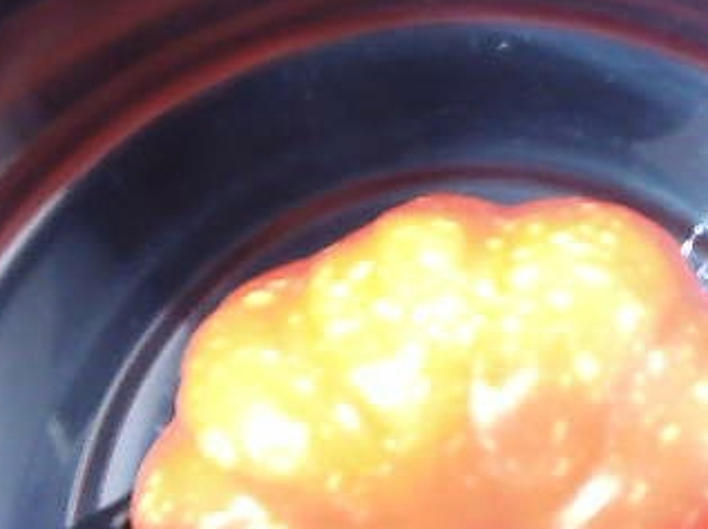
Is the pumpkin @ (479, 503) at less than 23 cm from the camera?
yes

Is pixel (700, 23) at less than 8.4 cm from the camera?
no

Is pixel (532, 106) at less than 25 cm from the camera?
yes

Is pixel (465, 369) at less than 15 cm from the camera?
yes

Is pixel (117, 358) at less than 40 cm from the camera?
yes

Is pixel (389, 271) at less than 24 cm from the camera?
yes

